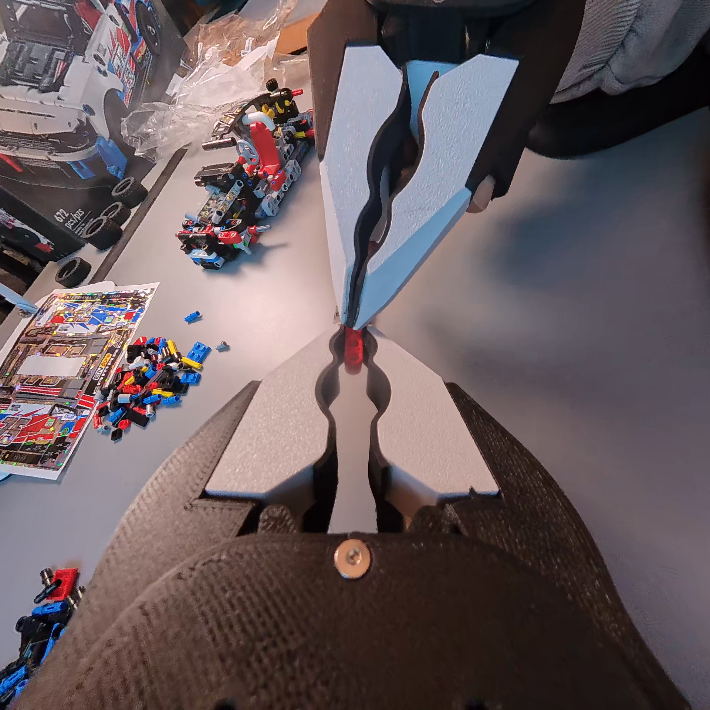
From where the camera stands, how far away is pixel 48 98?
380 millimetres

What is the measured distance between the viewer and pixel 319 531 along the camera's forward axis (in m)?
0.162

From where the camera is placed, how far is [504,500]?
0.208 ft

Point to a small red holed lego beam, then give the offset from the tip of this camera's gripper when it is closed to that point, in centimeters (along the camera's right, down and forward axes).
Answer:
[352,350], offset (-0.1, 1.3, -2.3)

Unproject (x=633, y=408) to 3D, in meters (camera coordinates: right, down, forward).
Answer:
(0.132, 0.025, 0.141)

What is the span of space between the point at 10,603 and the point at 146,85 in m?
0.652

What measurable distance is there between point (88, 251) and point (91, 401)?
0.285 meters

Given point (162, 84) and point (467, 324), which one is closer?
point (467, 324)

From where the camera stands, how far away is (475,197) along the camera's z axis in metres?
0.115

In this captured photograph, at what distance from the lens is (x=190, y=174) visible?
0.435m

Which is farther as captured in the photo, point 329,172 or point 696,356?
point 696,356

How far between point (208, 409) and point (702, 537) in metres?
0.271

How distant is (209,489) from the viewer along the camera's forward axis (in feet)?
0.212

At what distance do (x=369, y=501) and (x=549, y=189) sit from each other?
0.801 feet

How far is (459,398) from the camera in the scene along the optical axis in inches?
3.56

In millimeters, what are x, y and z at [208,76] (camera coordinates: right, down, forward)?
(-188, -357, 382)

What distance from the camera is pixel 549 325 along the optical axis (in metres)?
0.172

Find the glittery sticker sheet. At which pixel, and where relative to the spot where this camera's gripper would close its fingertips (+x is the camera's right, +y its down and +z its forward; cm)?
[57, 376], offset (-30.0, 3.6, 14.8)

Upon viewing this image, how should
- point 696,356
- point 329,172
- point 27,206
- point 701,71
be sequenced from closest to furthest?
point 329,172, point 696,356, point 701,71, point 27,206
